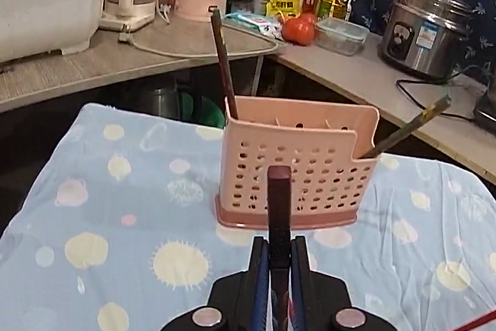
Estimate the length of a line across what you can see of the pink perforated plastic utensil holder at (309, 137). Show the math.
Real span ≈ 18.4 cm
Edges: (221, 160), (372, 172)
Span in the image = √((372 - 221)² + (172 - 160)²) = 151 px
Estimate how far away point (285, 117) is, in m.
0.439
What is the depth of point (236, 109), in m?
0.400
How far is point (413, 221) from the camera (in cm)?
50.4
